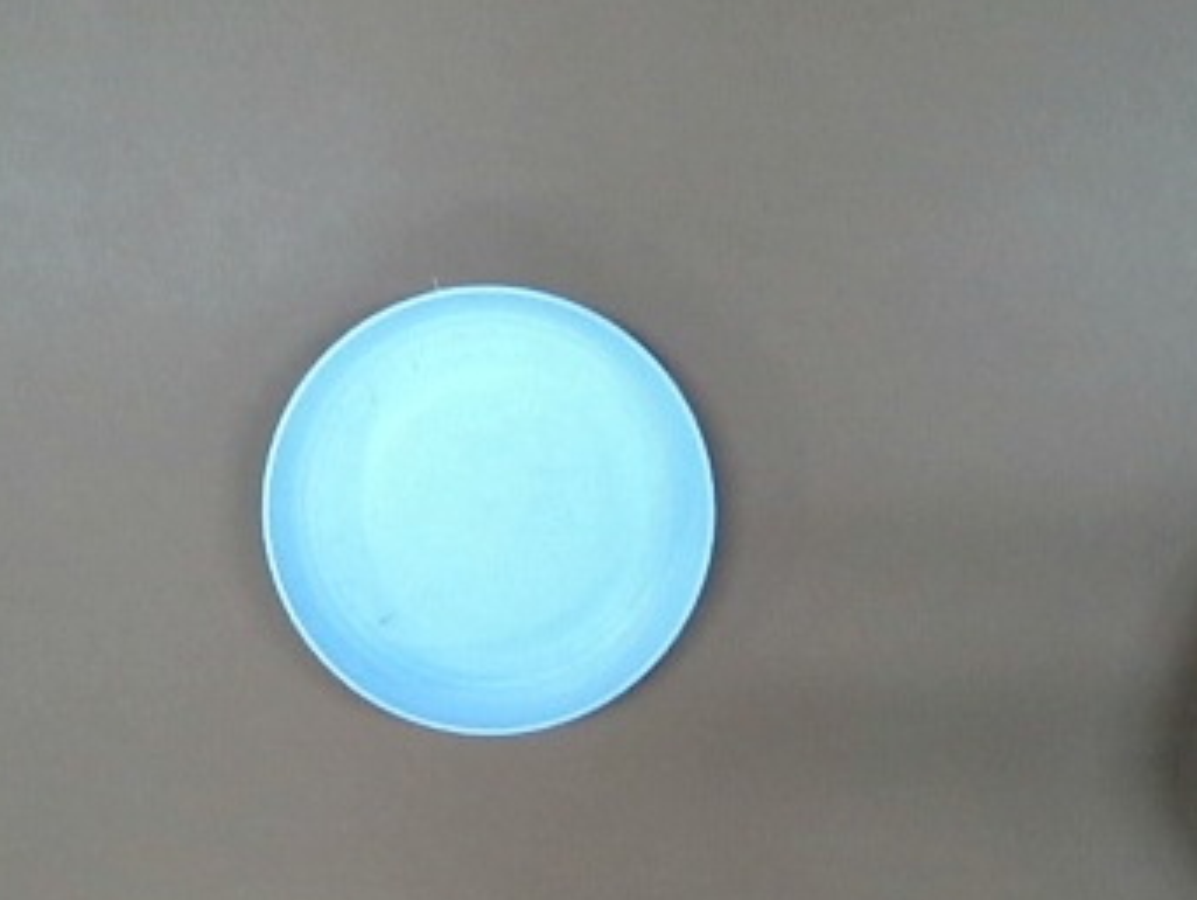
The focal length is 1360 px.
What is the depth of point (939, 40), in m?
0.582
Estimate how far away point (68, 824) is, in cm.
65.0
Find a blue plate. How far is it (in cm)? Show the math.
Location: (488, 471)
Edges: (264, 511), (712, 511)
Apparent size = 712 - 264 = 448 px
Real size: about 19.8 cm
Depth = focal length * real size / apparent size = 1360 * 19.8 / 448 = 60.1 cm
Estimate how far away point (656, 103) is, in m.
0.590
